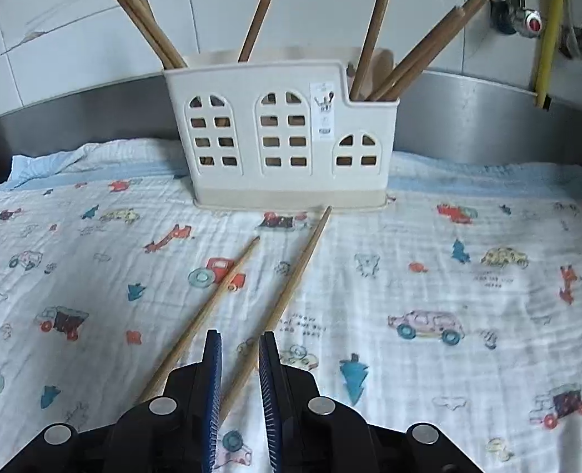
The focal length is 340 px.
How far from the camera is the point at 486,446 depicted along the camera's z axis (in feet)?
0.484

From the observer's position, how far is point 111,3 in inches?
12.69

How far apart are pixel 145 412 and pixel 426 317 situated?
0.203 meters

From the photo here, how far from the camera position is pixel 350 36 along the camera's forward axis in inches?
13.85

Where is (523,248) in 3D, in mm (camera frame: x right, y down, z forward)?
(225, 7, 273)

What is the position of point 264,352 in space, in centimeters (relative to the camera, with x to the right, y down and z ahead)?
(-0.8, 3.8, 10.9)

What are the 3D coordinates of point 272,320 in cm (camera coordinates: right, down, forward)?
(-1.1, 5.5, 22.0)

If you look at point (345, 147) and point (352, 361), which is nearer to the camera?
point (352, 361)

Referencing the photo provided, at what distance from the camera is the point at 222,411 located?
17.2 centimetres

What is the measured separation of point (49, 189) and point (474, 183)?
55.1 centimetres

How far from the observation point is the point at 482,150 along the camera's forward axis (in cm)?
39.2

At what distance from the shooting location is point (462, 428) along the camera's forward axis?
159mm

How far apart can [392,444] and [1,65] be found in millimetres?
661

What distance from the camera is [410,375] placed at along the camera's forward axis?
0.624 ft

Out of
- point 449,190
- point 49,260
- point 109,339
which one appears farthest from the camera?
point 449,190

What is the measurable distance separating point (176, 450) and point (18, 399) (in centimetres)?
20.0

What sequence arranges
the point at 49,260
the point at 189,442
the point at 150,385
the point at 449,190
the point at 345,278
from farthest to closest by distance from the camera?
1. the point at 449,190
2. the point at 49,260
3. the point at 345,278
4. the point at 150,385
5. the point at 189,442

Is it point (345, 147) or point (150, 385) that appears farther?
point (345, 147)

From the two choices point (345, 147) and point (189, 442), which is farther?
point (345, 147)

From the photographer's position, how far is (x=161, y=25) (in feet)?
1.143

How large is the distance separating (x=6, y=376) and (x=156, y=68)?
0.394 meters

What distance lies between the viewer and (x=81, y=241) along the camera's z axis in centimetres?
29.4

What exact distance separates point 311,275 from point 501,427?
17.5 centimetres
